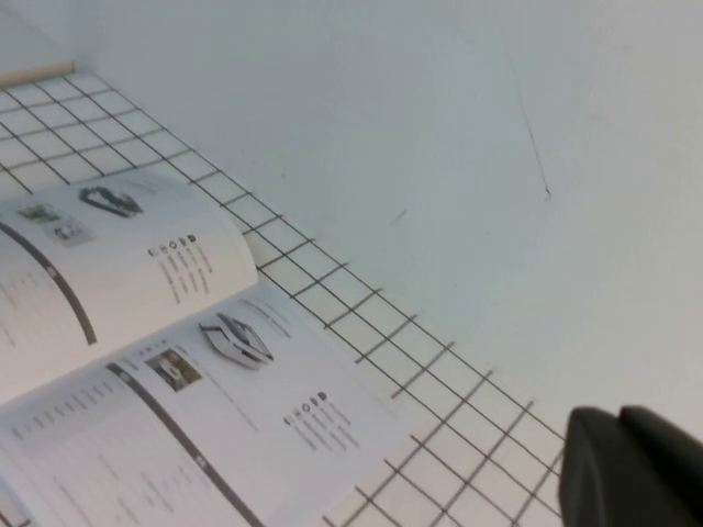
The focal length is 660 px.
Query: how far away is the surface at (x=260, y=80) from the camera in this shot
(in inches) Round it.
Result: 26 in
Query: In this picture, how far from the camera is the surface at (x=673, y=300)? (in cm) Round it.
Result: 52 cm
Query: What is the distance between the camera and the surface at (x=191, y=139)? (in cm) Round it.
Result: 76 cm
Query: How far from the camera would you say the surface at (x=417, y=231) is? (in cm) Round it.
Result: 64 cm
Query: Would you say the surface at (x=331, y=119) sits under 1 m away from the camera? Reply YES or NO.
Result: YES
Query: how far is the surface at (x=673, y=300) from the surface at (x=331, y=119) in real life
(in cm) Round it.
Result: 34 cm
